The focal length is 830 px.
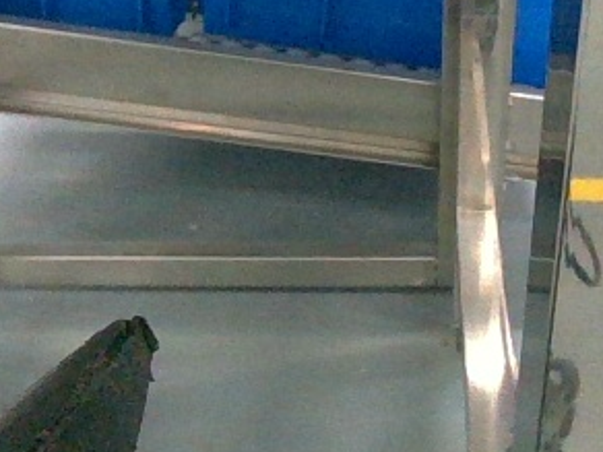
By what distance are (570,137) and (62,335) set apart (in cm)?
86.2

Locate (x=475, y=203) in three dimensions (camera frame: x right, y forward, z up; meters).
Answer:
(0.165, 0.776, 0.021)

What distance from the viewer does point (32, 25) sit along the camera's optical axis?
0.863m

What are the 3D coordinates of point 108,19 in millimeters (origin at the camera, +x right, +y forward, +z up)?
(-204, 897, 221)

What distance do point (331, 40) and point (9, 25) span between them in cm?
32.5

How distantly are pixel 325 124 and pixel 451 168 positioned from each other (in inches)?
6.46

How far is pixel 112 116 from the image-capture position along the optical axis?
2.990ft

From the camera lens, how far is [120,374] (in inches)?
3.96

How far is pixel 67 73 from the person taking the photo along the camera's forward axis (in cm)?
88.7

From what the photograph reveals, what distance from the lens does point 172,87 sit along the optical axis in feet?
2.895

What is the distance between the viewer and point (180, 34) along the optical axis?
89.5cm

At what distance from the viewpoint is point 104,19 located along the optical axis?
89.8 cm

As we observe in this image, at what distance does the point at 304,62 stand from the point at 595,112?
0.691 metres

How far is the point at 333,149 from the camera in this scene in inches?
35.54

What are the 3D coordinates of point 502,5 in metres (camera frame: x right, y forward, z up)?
(0.171, 0.681, 0.188)

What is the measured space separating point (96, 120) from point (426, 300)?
1.385 ft

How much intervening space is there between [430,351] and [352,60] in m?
0.328

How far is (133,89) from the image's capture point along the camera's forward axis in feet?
2.920
